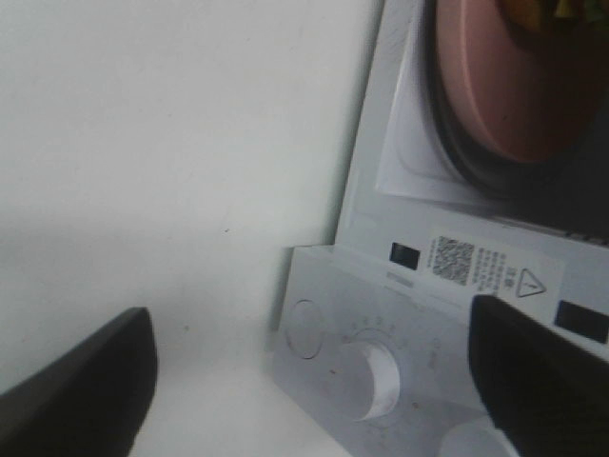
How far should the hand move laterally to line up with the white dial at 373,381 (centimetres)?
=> 3.5 to the right
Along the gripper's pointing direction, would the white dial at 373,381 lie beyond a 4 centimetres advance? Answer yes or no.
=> yes
